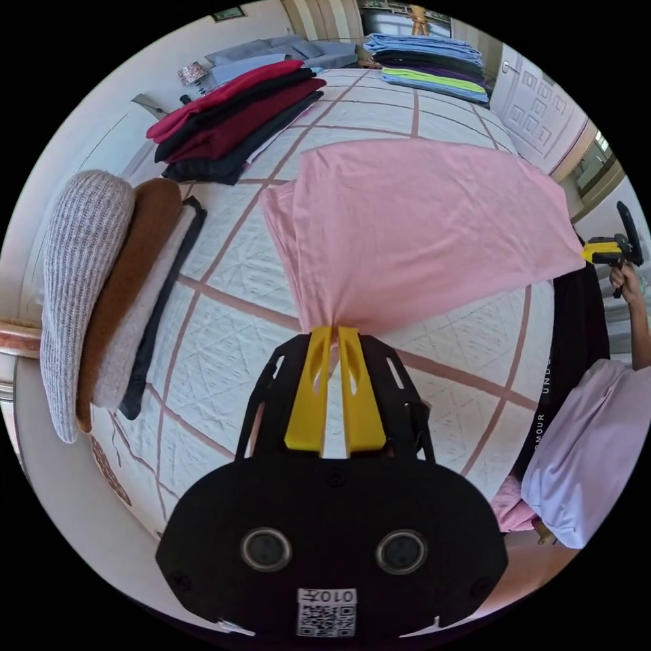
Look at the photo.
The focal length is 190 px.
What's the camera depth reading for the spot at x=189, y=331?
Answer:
9 in
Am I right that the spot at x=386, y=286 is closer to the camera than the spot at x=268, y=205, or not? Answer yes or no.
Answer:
yes
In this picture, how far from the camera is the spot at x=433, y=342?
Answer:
7 in
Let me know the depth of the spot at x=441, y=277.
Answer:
7 in
